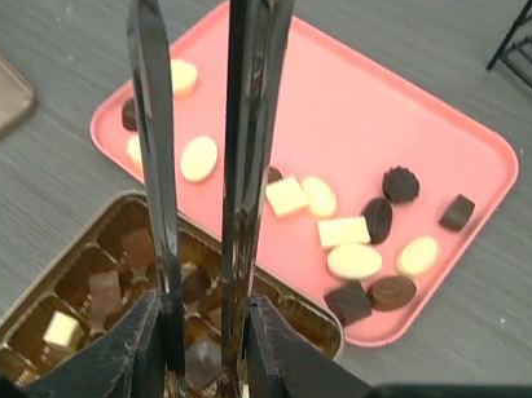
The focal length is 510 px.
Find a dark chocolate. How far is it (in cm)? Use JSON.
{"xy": [458, 212], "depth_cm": 37.6}
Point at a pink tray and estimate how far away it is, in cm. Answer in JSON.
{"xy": [352, 122], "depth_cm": 43.2}
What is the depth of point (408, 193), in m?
0.383
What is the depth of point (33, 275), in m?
0.390
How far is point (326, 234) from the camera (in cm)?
37.4
